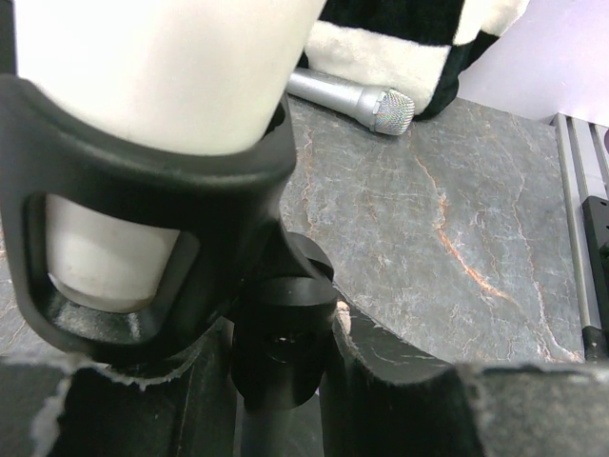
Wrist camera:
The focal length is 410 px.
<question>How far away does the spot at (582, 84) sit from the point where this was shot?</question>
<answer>about 55.1cm</answer>
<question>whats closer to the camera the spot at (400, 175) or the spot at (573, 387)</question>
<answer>the spot at (573, 387)</answer>
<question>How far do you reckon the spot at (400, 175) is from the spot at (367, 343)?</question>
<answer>about 34.5cm</answer>
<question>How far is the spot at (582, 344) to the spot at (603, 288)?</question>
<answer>about 6.2cm</answer>
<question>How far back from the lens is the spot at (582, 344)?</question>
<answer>about 29.8cm</answer>
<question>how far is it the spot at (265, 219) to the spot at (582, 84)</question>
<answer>about 64.0cm</answer>
